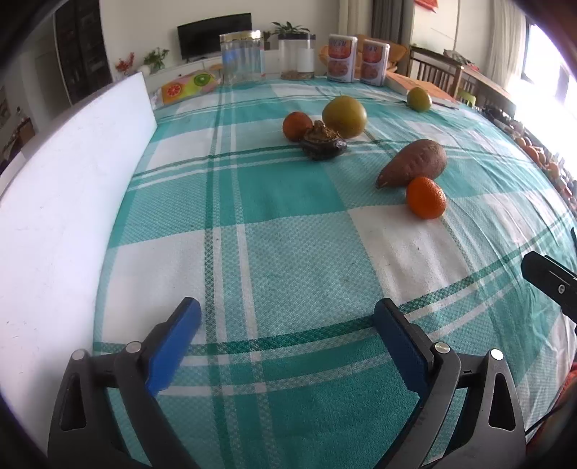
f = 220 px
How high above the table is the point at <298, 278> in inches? 0.0in.
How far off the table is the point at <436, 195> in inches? 0.9in.
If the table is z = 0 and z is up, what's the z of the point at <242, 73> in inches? 1.1in.
